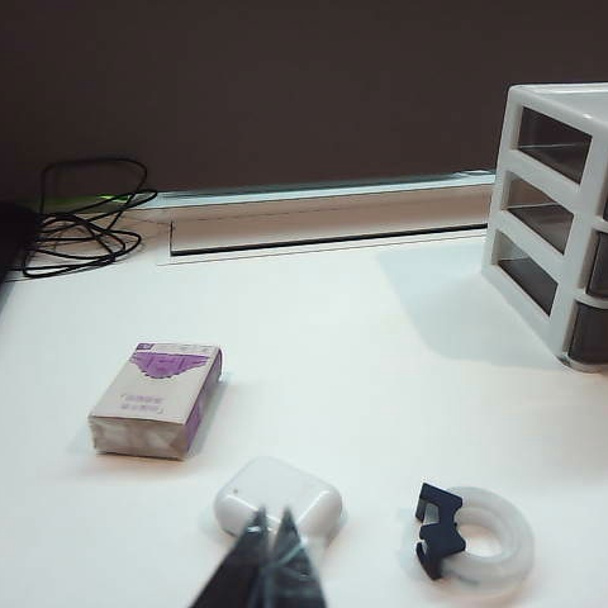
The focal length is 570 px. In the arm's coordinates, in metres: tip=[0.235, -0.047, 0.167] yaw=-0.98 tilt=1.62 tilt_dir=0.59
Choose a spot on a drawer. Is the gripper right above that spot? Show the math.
Drawer: pixel (607, 336)
Where the gripper would land: below the picture
Error right in the picture ≈ 0.185 m
Error up in the picture ≈ 0.265 m
Picture right, in the arm's axes = (cos(yaw), sin(yaw)) = (cos(-0.98), sin(-0.98)) = (0.557, -0.830)
Picture up, in the arm's axes = (-sin(yaw), cos(yaw)) = (0.830, 0.557)
Move = error right × picture right + error up × picture up = 0.185 × (0.557, -0.830) + 0.265 × (0.830, 0.557) = (0.323, -0.006) m
New position = tip + move = (0.235, -0.047) + (0.323, -0.006) = (0.558, -0.053) m
Distance to move = √(0.323² + (-0.006)²) = 0.323 m
Lined up (within 0.02 m)? 0.323 ≥ 0.02, so no
